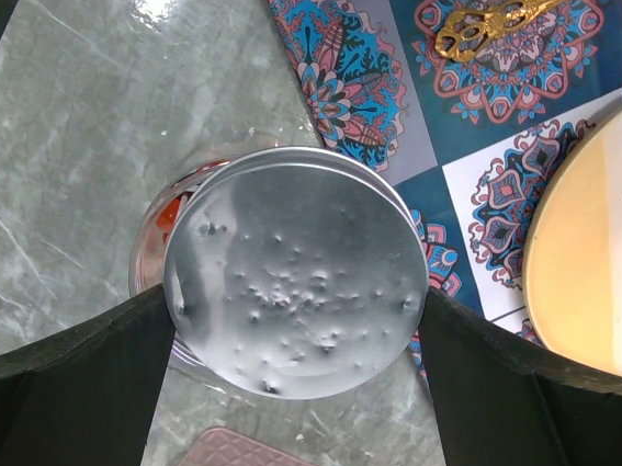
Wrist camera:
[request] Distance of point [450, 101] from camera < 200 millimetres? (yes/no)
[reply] No.
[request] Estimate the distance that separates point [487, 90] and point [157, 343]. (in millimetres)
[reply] 211 millimetres.
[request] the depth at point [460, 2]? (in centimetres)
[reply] 22.0 centimetres.
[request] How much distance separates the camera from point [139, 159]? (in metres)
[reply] 0.223 metres.
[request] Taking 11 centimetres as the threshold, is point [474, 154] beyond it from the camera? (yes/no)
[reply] Yes.
